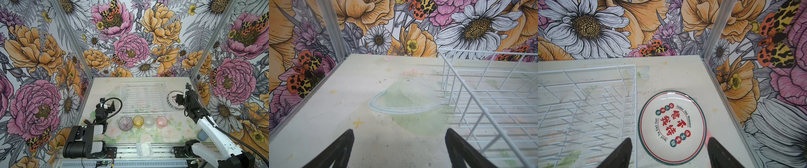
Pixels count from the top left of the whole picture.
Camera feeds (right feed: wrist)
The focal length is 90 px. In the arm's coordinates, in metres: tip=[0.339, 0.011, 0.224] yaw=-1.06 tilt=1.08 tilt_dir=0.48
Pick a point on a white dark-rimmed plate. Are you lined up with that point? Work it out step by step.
White dark-rimmed plate: pixel (672, 127)
Going straight down, the gripper lands at: (664, 153)
Offset right in the image ≈ 0.021 m
Offset up in the image ≈ 0.060 m
Image right, in the arm's axes = (cos(yaw), sin(yaw)) = (cos(-1.06), sin(-1.06)) = (0.489, -0.872)
Image up, in the arm's axes = (-sin(yaw), cos(yaw)) = (0.872, 0.489)
Move = offset right × image right + offset up × image up = 0.021 × (0.489, -0.872) + 0.060 × (0.872, 0.489) = (0.063, 0.011) m
Target = tip + move = (0.339, 0.011) + (0.063, 0.011) = (0.402, 0.022) m
Length of the move = √(0.063² + 0.011²) = 0.064 m
Lined up (within 0.02 m)? 0.064 ≥ 0.02, so no
